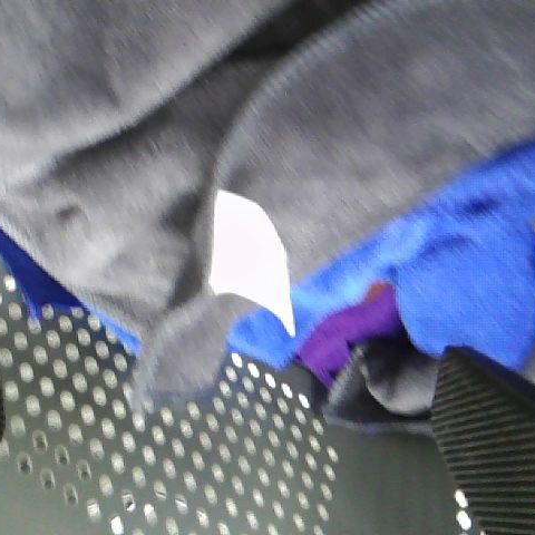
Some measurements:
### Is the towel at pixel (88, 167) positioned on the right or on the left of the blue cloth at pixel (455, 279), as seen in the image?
Left

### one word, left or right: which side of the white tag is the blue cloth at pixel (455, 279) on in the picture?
Right

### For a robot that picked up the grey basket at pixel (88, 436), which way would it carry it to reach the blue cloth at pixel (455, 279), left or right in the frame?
Right

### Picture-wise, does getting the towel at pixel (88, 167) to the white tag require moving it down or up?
Down

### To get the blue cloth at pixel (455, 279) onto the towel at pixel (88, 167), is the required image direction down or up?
Up

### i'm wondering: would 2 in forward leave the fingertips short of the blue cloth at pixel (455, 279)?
Yes

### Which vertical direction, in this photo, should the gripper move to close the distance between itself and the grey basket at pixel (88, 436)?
Down

